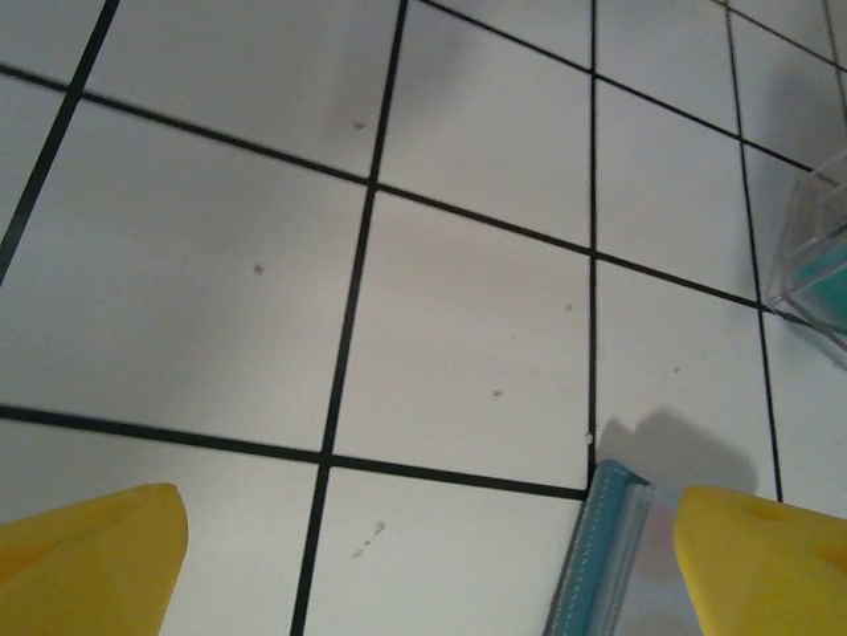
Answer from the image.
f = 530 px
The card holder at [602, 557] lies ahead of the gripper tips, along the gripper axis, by 58 mm.
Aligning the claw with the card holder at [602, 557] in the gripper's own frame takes 62 mm right and 83 mm down.
